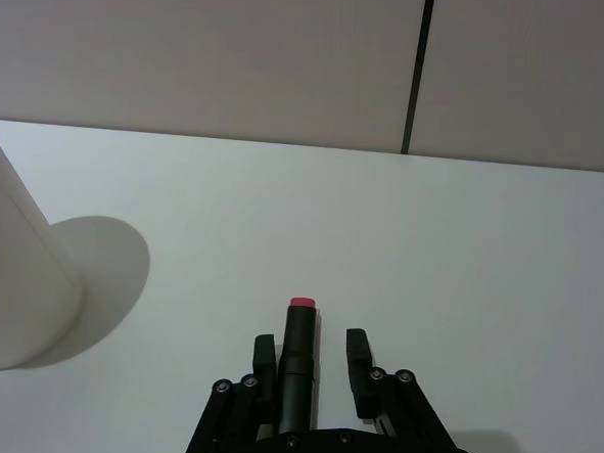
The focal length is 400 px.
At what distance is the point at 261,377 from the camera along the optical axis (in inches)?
5.95

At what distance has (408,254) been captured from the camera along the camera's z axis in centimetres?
21.0

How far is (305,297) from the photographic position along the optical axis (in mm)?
199

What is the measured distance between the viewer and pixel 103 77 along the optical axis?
0.864 feet

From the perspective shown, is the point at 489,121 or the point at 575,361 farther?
the point at 489,121

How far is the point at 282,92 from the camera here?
9.62 inches

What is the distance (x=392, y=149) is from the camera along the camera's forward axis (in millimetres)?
259

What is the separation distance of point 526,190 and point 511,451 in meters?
0.138

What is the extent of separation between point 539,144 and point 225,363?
211 millimetres

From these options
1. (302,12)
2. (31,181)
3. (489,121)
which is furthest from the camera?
(31,181)

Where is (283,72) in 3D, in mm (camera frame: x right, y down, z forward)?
(-11, -89, 233)

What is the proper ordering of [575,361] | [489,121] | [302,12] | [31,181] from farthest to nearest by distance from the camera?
[31,181] → [489,121] → [302,12] → [575,361]

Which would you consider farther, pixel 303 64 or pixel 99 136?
pixel 99 136

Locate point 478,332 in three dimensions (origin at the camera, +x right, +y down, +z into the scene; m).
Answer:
(0.080, 0.048, 0.182)

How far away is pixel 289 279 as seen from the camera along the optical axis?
206mm

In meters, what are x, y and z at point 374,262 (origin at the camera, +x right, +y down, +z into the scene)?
(0.037, 0.019, 0.208)

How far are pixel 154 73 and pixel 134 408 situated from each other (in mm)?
194

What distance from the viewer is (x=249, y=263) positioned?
21.4 centimetres

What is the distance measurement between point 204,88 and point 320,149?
83 mm

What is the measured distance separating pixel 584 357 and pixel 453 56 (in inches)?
6.05

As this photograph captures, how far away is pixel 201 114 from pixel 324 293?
0.500 ft

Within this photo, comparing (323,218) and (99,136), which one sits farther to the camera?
(99,136)

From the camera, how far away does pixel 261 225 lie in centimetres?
22.9
